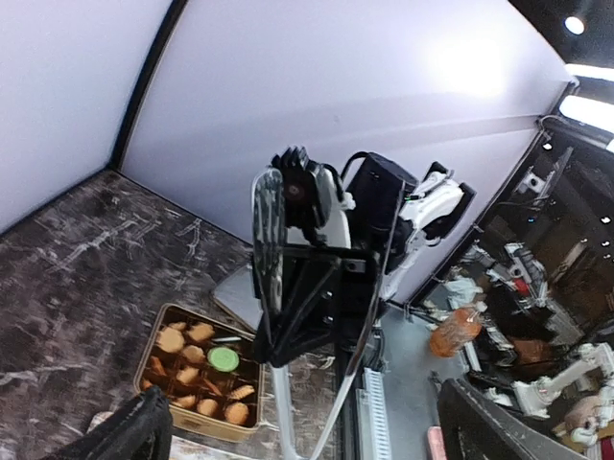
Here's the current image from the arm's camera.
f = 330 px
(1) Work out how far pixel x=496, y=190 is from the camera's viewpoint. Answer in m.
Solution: 0.835 m
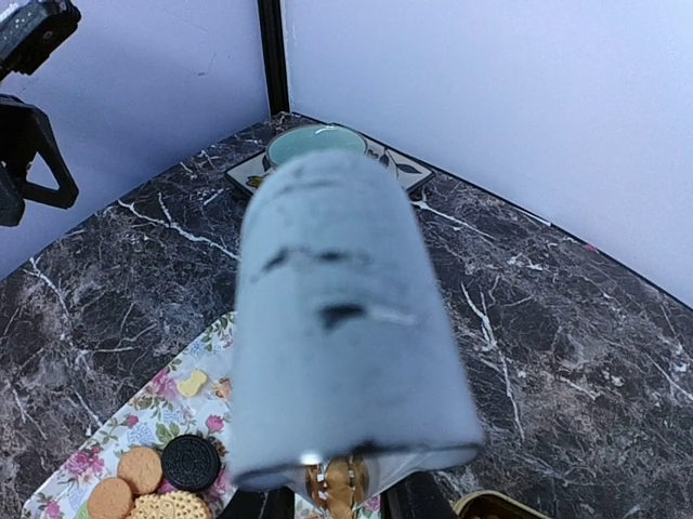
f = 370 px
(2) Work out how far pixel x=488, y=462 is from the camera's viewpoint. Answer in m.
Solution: 0.243 m
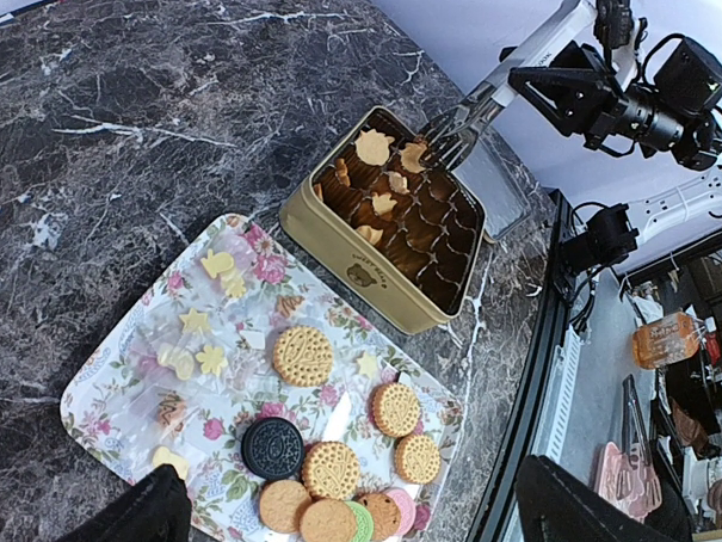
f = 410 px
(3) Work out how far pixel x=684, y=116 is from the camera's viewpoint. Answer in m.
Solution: 0.309 m
